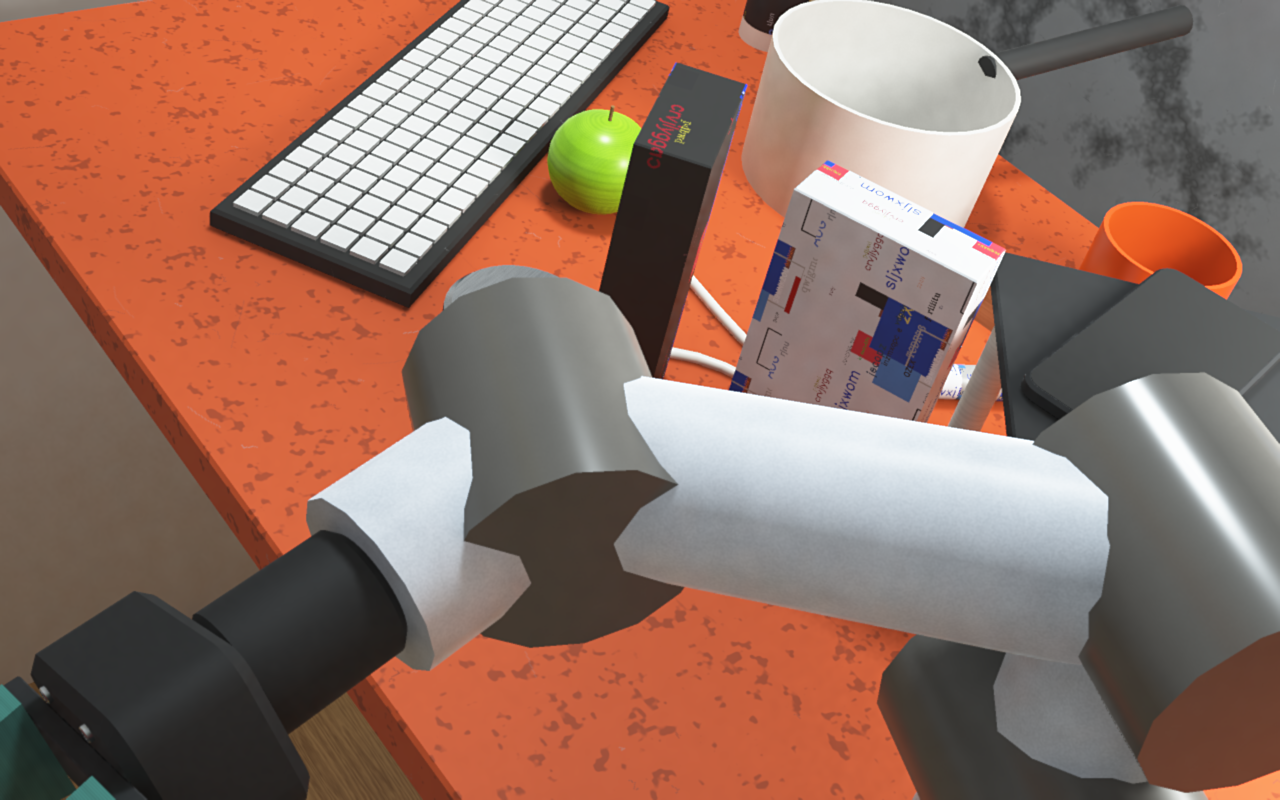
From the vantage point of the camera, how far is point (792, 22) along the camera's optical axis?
102.8cm

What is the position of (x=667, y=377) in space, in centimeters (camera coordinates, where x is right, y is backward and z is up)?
(1.6, -85.7, 1.3)

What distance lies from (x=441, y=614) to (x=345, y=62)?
0.70 meters

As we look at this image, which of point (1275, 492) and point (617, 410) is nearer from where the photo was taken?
point (1275, 492)

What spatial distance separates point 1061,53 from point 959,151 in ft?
0.52

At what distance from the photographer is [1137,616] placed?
0.39m

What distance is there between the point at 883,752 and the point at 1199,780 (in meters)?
0.29

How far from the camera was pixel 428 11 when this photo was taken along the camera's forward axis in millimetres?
1112

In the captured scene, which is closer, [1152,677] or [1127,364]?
[1152,677]

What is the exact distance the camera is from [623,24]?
1.12 meters

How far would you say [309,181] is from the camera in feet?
2.94

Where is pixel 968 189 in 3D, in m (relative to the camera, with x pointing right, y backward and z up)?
(0.216, -0.988, 0.139)

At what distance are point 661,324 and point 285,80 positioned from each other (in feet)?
1.34

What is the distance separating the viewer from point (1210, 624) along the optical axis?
1.213 feet

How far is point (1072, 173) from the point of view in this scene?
1424 mm

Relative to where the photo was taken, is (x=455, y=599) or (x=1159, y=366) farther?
(x=1159, y=366)

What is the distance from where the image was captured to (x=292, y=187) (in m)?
0.90
